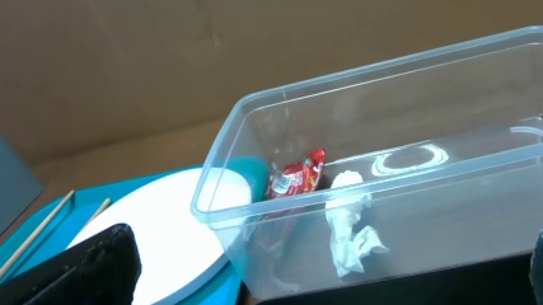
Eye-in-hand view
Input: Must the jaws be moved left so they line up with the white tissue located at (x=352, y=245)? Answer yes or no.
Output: No
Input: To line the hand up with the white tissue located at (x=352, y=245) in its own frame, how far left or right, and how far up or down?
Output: Shift 1.3 centimetres to the right and 14.4 centimetres down.
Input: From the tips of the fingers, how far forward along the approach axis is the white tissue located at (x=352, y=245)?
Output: Still 14.7 centimetres.
